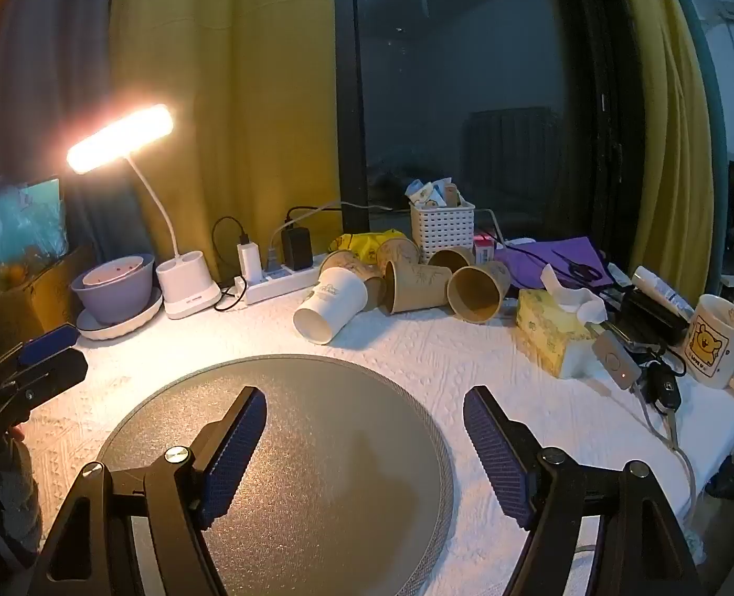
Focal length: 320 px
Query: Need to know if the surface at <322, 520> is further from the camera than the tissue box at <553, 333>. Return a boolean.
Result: false
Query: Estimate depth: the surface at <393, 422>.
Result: about 27.2 centimeters
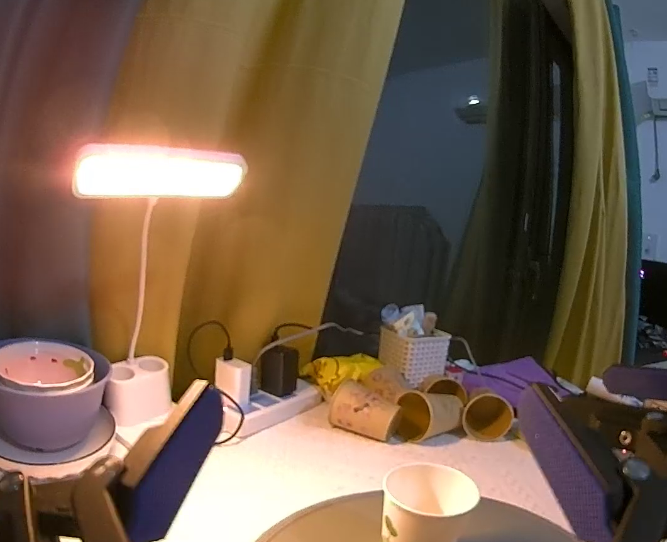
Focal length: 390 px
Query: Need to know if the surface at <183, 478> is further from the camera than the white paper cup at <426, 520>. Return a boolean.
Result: false
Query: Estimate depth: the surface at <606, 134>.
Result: about 123.6 centimeters
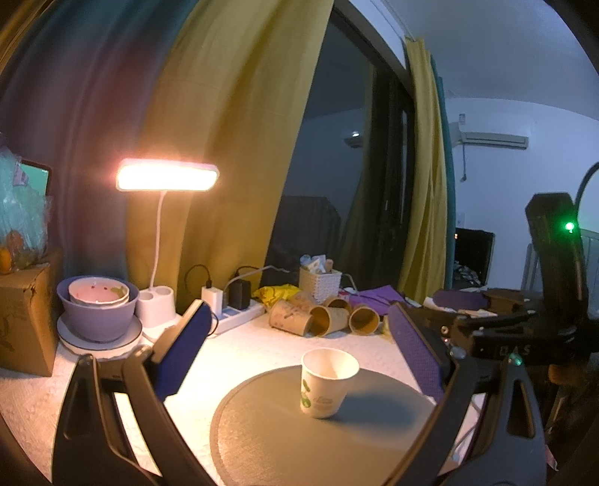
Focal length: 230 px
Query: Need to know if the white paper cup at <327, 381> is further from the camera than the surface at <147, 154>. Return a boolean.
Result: false
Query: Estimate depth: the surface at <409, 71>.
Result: about 128.8 centimeters
